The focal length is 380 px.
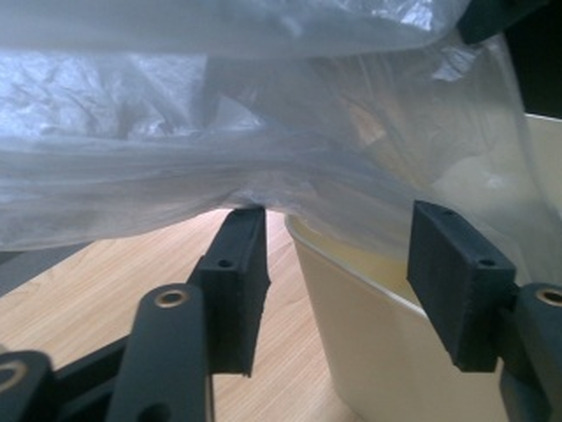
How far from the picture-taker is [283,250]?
0.370 m

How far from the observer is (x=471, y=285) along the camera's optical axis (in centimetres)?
6.9

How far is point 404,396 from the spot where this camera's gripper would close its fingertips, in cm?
11.2

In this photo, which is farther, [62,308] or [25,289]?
[25,289]

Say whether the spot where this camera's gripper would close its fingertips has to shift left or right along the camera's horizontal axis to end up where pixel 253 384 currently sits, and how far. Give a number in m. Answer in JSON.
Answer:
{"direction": "left", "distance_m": 0.034}

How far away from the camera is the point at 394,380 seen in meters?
0.177

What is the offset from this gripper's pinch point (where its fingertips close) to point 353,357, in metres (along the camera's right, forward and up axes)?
(0.022, 0.084, -0.069)

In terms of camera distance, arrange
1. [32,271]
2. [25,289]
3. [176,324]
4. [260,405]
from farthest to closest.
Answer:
1. [32,271]
2. [25,289]
3. [260,405]
4. [176,324]

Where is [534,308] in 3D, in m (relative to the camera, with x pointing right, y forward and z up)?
(0.042, 0.060, -0.016)

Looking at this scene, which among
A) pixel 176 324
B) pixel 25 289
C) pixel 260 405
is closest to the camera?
pixel 176 324

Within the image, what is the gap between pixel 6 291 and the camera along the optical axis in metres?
1.304

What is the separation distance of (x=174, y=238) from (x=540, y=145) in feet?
1.110

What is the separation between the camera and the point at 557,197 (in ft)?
0.724

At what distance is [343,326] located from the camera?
0.186 meters

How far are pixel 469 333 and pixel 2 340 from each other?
39.4 cm

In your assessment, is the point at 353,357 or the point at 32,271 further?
the point at 32,271

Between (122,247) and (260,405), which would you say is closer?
(260,405)

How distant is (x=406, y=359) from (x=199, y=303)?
12.2cm

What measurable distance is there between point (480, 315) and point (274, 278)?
27.9cm

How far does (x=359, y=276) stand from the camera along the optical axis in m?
0.147

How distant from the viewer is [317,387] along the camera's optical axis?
25.6 centimetres

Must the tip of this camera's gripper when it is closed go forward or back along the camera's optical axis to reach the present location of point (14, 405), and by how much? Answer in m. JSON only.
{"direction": "back", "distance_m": 0.061}

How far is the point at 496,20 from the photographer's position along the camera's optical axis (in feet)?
0.470

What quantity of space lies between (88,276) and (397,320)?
1.109 feet

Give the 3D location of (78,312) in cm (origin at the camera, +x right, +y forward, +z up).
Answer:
(-18.1, 35.0, -9.1)

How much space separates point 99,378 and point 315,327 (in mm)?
245

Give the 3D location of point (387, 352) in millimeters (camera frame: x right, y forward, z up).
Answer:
(47, 167, -63)
